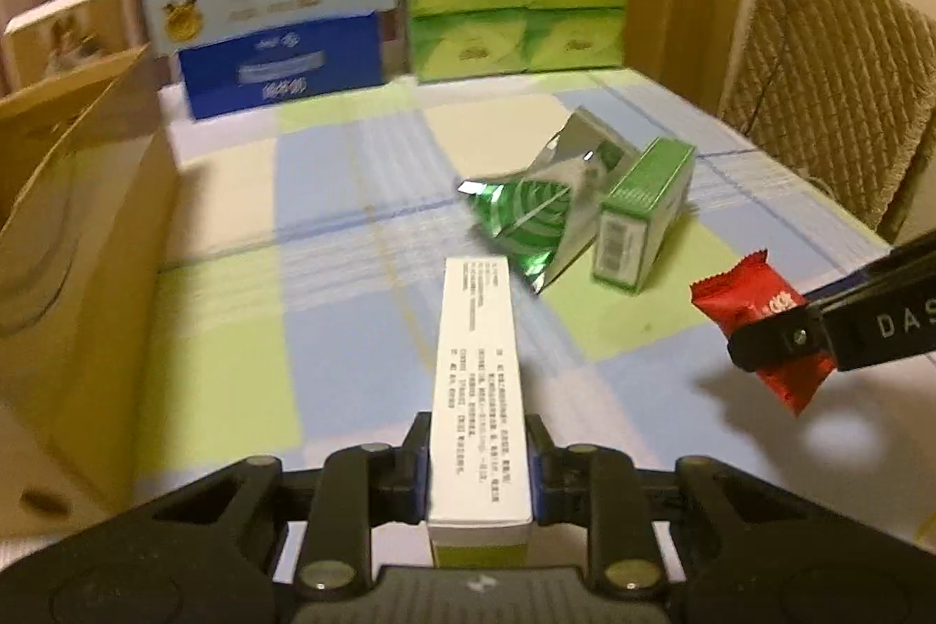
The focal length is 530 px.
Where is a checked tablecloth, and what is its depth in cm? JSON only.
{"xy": [347, 188], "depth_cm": 38.1}
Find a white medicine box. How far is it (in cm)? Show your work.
Pixel: (480, 384)
Opposite edges: (431, 411), (524, 411)
Size in the image = 524 - 431 = 93 px
Physical size ≈ 2.4 cm
Distance = focal length · physical size / size in the image = 530 · 2.4 / 93 = 13.7 cm
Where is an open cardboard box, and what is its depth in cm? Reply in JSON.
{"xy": [67, 244], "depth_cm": 17.4}
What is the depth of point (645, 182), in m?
0.29
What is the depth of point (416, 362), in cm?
25.8
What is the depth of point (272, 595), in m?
0.05
